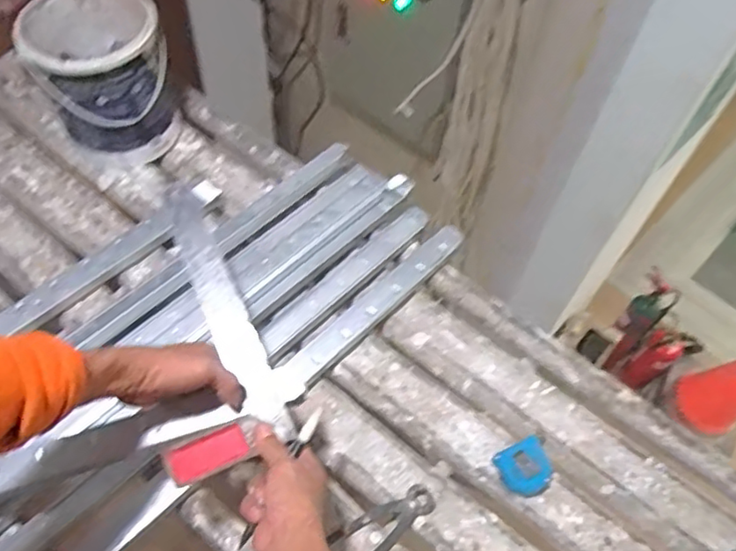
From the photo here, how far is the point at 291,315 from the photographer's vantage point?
833 mm

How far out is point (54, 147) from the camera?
1026mm

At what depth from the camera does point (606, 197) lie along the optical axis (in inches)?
69.06

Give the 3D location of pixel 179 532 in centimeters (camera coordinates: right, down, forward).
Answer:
(-69.3, 94.9, 217.2)

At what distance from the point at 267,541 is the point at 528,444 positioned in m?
0.353

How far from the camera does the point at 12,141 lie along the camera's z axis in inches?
40.68

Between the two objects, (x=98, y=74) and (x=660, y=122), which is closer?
(x=98, y=74)

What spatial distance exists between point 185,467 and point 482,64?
4.910ft

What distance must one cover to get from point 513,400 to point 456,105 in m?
1.288

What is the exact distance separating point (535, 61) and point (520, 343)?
1.193 m

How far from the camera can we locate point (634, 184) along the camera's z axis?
5.565ft

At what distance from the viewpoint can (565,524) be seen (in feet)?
2.318

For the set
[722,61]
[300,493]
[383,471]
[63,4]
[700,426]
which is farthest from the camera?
[700,426]

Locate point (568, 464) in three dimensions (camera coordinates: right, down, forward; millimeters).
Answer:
(253, 240, 762)

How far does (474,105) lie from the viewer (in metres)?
1.878

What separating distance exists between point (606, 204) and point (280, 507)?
1.515 meters

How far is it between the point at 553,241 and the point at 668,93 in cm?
55.2

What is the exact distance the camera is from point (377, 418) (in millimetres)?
785

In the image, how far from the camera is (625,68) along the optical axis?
1.500m

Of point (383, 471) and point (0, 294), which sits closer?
point (383, 471)

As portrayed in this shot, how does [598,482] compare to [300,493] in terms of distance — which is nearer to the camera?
[300,493]

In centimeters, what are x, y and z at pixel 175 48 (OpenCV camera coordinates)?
(-60.1, -69.6, 200.4)

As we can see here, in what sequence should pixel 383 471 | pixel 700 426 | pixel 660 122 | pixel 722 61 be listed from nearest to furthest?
1. pixel 383 471
2. pixel 722 61
3. pixel 660 122
4. pixel 700 426
